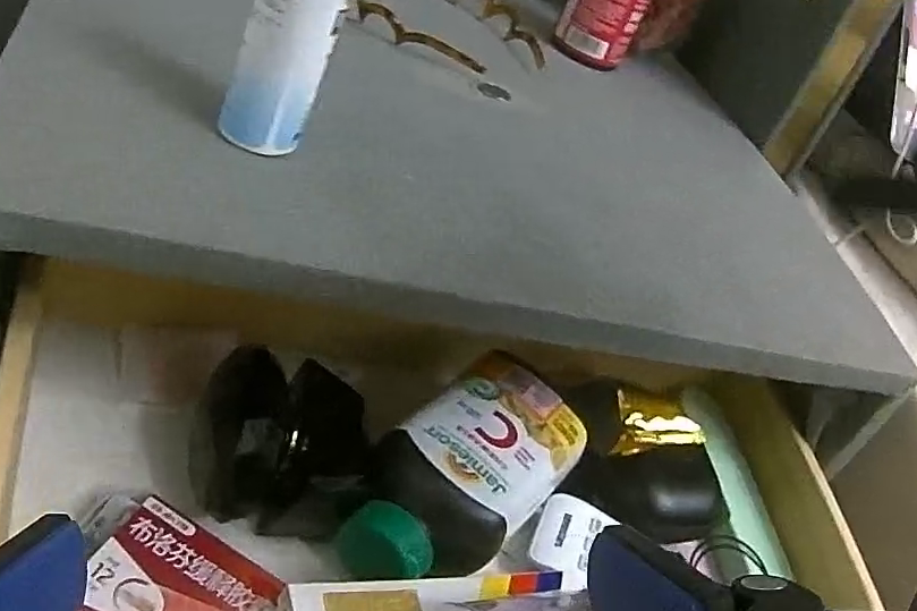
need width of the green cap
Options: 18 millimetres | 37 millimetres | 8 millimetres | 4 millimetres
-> 37 millimetres
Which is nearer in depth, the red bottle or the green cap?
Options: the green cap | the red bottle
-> the green cap
